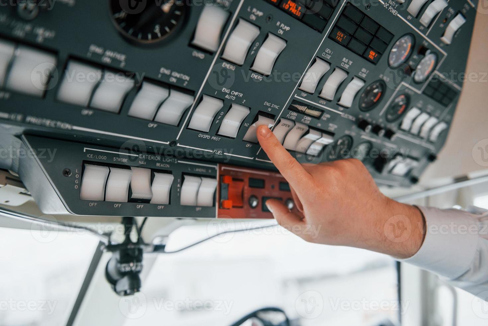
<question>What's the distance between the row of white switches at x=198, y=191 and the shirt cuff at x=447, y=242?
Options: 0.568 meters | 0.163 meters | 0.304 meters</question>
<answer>0.304 meters</answer>
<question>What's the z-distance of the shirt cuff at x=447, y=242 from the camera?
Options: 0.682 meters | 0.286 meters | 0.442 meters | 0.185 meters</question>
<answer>0.442 meters</answer>
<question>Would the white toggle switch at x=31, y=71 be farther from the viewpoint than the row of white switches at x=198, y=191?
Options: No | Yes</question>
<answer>No</answer>
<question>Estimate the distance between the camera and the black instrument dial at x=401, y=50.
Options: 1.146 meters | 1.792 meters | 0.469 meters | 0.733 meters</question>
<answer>0.469 meters</answer>
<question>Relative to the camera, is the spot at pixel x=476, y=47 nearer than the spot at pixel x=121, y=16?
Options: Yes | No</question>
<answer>No</answer>
